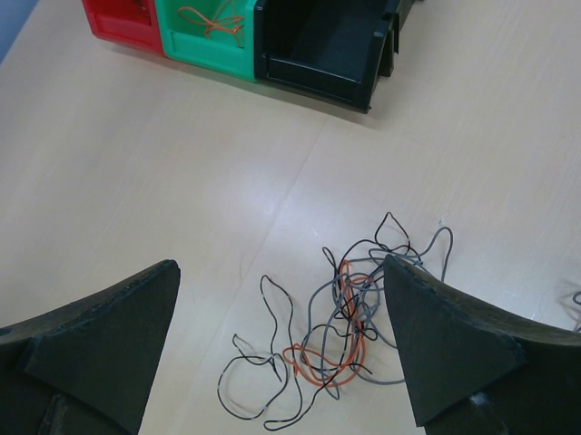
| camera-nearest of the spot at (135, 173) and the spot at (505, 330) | spot at (505, 330) |
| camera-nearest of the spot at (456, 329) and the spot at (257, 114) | spot at (456, 329) |
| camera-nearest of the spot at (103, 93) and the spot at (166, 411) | spot at (166, 411) |
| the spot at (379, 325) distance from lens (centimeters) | 30.3 |
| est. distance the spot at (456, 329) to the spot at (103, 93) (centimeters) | 49.1 |
